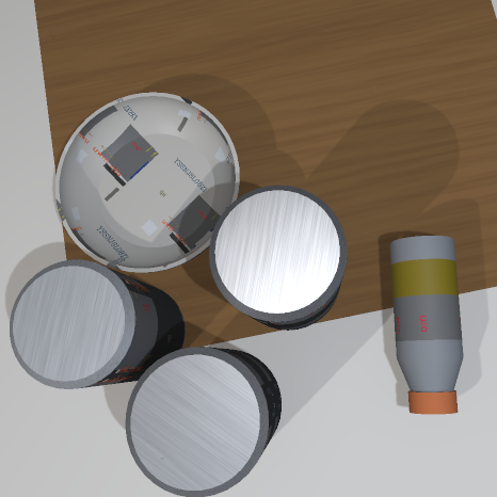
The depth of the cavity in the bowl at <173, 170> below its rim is 2.4 cm.
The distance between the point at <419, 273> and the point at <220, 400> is 15.2 cm.
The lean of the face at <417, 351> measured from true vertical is 60°.
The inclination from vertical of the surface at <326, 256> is 90°.
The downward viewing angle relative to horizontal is 78°.
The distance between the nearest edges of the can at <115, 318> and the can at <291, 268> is 4.1 cm.
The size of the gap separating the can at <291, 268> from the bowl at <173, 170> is 1.4 cm.
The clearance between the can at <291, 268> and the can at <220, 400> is 2.2 cm.
